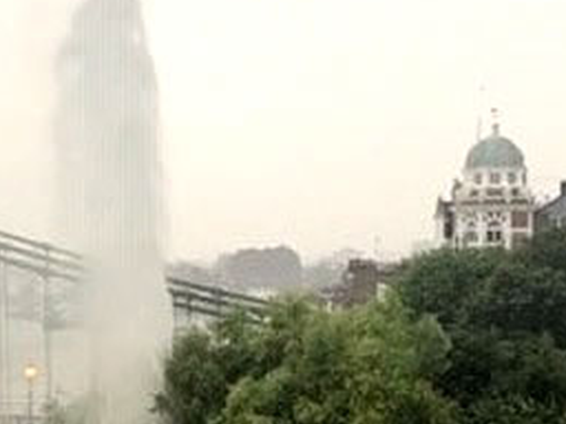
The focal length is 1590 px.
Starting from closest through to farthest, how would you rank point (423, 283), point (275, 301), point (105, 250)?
point (105, 250) → point (275, 301) → point (423, 283)

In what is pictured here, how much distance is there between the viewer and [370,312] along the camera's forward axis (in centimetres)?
3003

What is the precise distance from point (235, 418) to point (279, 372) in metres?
1.28

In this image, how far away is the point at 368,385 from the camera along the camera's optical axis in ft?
90.0

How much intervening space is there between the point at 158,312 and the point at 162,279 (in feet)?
3.09

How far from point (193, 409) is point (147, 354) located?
1.78 meters

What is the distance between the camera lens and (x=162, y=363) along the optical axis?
28866 mm

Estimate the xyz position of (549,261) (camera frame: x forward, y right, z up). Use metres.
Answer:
(71.01, 11.84, -2.21)

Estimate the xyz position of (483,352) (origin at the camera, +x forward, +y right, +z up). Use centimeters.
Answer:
(3571, 447, -314)

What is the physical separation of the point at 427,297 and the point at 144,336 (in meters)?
40.6

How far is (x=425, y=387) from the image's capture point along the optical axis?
28.7 m

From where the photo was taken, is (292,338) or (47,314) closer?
(292,338)

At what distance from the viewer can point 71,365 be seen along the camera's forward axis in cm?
3139

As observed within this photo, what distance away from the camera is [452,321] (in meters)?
64.2

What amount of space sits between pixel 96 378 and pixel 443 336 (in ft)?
31.5

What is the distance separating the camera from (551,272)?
67.1 metres

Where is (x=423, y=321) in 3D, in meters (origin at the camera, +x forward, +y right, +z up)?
(34.01, 2.99, -2.33)

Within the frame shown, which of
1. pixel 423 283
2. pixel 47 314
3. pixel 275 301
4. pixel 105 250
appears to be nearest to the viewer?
pixel 105 250

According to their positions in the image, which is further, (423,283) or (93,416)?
(423,283)

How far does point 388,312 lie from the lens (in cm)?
3155

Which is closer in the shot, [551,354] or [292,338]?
[292,338]

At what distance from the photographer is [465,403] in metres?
34.6

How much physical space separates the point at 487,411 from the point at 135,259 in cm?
796
